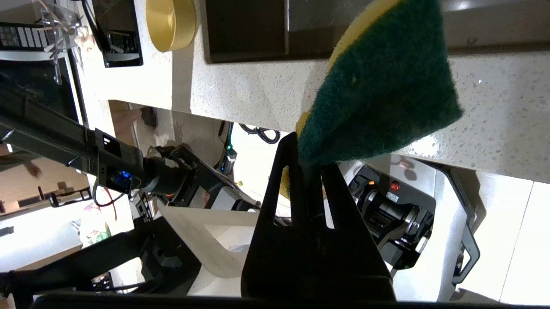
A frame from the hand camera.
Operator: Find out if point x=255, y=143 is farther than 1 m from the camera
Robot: yes
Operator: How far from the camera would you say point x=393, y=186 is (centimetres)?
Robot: 94.1 cm
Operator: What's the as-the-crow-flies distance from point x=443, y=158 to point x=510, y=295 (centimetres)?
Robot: 111.9 cm
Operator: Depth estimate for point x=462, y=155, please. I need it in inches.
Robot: 10.0 in
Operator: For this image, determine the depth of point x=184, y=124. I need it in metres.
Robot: 2.360 m
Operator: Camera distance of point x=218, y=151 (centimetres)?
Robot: 205.3 cm
